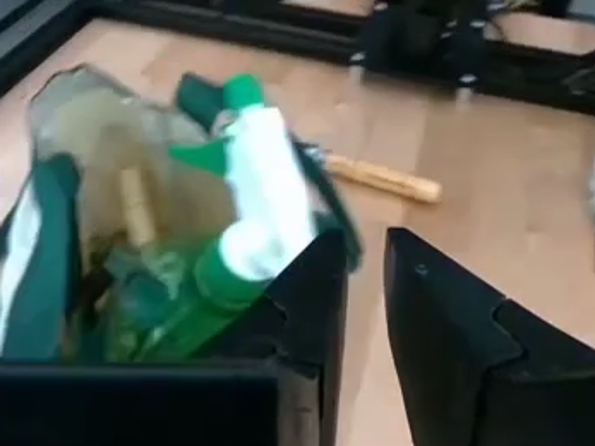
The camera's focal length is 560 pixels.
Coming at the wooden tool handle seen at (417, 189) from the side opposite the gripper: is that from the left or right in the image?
right
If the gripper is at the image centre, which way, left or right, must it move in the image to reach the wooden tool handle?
right
